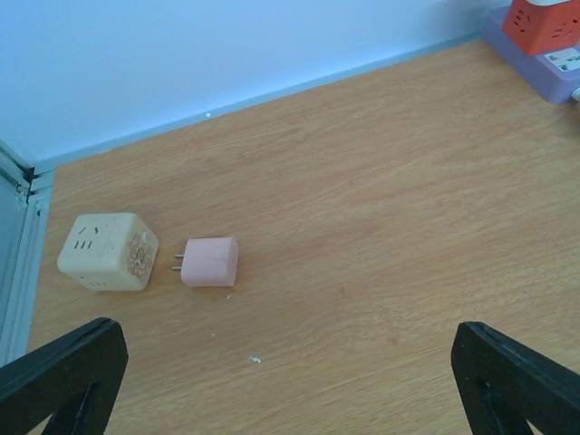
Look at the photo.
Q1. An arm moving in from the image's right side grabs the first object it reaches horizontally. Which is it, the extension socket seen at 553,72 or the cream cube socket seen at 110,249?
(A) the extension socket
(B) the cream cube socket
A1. A

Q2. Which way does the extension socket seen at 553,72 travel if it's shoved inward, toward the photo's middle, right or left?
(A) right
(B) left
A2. B

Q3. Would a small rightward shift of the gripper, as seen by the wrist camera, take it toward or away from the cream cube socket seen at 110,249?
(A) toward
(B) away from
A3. B

